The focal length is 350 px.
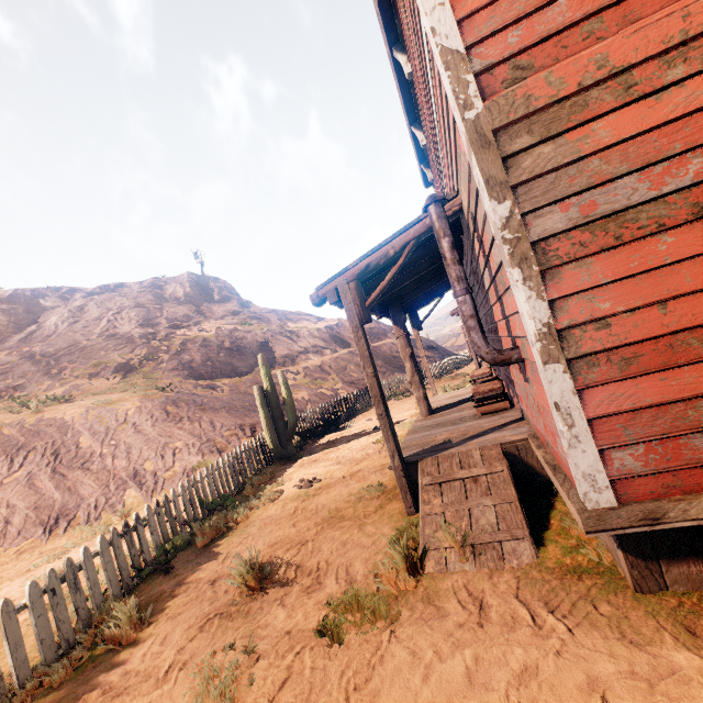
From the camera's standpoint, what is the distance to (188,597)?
433cm

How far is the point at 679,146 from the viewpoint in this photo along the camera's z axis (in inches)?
86.7

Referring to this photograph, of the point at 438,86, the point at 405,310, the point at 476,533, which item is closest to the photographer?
the point at 438,86

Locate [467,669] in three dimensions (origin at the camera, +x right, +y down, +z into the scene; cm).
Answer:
(75, 207, 229)

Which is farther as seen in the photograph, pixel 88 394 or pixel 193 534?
pixel 88 394

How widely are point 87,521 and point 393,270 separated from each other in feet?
34.5

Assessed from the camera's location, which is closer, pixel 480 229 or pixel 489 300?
pixel 480 229

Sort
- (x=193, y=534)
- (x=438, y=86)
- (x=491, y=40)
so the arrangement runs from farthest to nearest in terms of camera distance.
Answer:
1. (x=193, y=534)
2. (x=438, y=86)
3. (x=491, y=40)

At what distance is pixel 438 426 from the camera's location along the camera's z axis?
20.9 feet

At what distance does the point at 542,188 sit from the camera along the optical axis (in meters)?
2.45

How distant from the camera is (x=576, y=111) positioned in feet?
7.77

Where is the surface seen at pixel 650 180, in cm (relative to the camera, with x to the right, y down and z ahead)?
(193, -110, 226)

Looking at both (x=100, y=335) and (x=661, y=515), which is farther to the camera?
(x=100, y=335)

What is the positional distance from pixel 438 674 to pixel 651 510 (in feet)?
5.73

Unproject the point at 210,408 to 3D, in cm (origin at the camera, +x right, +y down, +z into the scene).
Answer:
(-613, 246, 1527)

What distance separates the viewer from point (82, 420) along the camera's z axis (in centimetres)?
1304

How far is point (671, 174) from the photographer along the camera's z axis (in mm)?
2227

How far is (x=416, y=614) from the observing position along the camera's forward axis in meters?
2.92

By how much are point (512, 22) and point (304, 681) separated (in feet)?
16.3

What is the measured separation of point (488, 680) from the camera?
2193 millimetres

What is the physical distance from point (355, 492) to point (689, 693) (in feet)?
15.6

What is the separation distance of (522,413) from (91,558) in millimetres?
6237

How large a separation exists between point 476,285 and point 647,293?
13.4 feet
